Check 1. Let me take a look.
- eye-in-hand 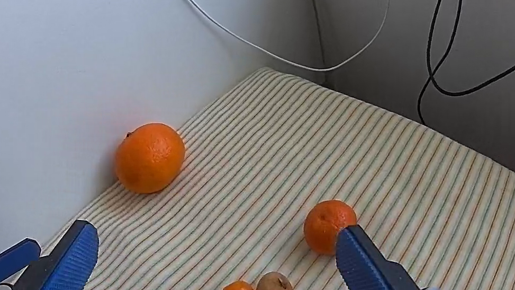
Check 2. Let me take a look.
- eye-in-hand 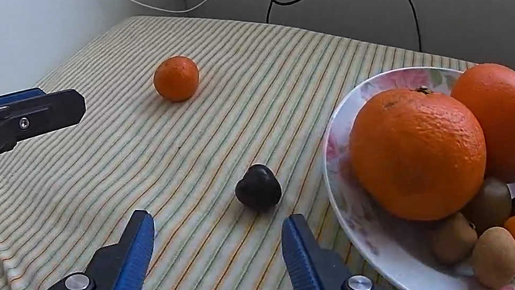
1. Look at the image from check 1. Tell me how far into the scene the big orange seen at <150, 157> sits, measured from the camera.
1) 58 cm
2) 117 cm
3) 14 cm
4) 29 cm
4
